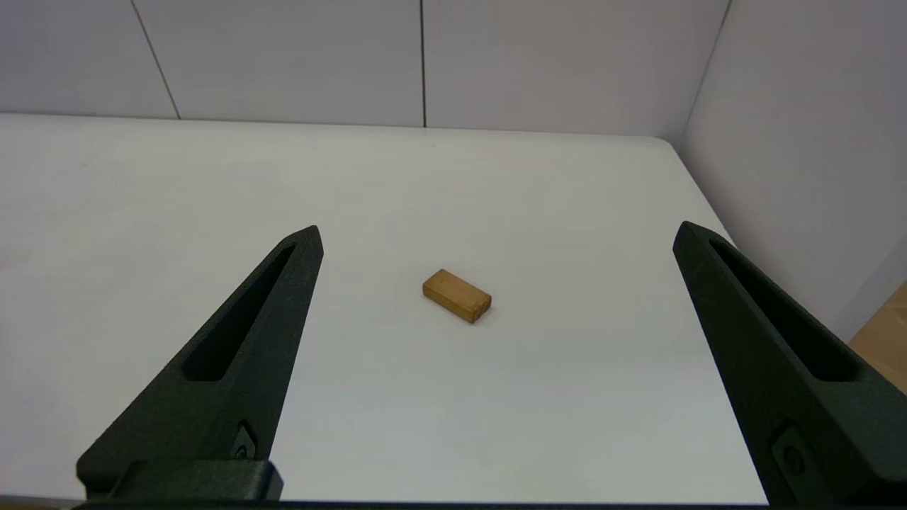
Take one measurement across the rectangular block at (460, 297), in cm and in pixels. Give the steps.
Physical span ≈ 6.4 cm
Edge pixels: (428, 279), (485, 311)
Span in the image = √((485 - 428)² + (311 - 279)²) = 65 px
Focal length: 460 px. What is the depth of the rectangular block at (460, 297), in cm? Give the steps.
Depth = focal length × physical span / span in the image = 460 × 6.4 / 65 = 45.3 cm
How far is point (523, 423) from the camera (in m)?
0.341
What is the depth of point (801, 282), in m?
0.437
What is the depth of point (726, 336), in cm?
9.8
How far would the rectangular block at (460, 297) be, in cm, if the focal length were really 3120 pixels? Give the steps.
Depth = focal length × physical span / span in the image = 3120 × 6.4 / 65 = 307.2 cm
